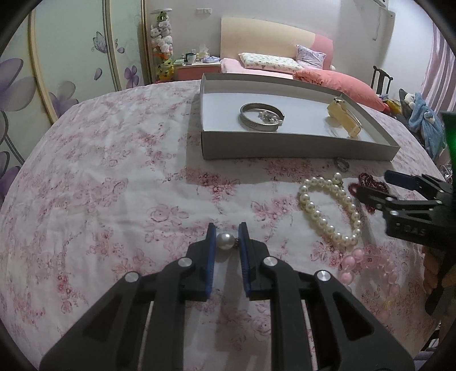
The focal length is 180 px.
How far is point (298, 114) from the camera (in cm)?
25.7
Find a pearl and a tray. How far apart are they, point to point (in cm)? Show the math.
Pearl: at (225, 241), depth ~ 11.5 cm
Tray: at (301, 129), depth ~ 22.6 cm
Difference across the image ~ 16.0 cm
Depth difference = 22.6 - 11.5 = 11.1 cm
Total distance = sqrt(difference across the image**2 + depth difference**2) = sqrt(16.0**2 + 11.1**2) = 19.5 cm
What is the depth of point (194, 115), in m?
0.234
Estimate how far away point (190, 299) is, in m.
0.064
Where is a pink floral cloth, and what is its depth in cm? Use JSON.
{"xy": [114, 192], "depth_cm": 14.5}
